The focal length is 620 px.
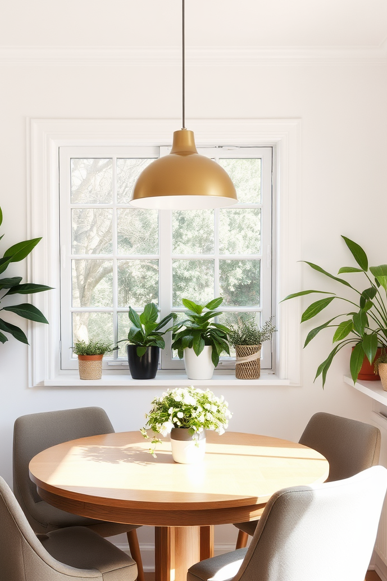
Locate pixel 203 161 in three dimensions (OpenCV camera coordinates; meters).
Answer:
(0.04, -0.45, 2.22)

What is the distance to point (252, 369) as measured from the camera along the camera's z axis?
3370 millimetres

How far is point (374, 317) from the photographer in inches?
129

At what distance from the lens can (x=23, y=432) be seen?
2884mm

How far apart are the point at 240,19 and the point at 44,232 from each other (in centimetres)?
146

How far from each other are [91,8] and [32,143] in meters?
0.81

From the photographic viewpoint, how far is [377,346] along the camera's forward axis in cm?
304

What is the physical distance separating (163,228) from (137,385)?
92cm

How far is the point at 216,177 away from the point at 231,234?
1453 mm

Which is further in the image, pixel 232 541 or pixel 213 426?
pixel 232 541

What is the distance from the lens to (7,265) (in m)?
3.16

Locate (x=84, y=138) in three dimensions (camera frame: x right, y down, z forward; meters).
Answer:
(-0.60, -0.83, 3.43)

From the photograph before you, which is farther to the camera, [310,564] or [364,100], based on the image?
[364,100]

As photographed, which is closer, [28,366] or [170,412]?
[170,412]

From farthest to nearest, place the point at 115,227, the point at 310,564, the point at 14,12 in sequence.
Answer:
the point at 115,227, the point at 14,12, the point at 310,564

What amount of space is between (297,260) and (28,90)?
5.67 feet

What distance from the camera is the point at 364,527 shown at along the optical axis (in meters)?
1.93

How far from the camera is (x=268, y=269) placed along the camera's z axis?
3.62m

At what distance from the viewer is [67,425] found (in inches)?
118

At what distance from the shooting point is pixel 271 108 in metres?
3.44

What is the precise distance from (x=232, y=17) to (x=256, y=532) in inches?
91.6

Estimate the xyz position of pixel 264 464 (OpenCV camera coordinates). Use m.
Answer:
(0.28, 0.68, 2.38)

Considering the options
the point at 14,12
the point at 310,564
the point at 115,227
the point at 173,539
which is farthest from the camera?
the point at 115,227
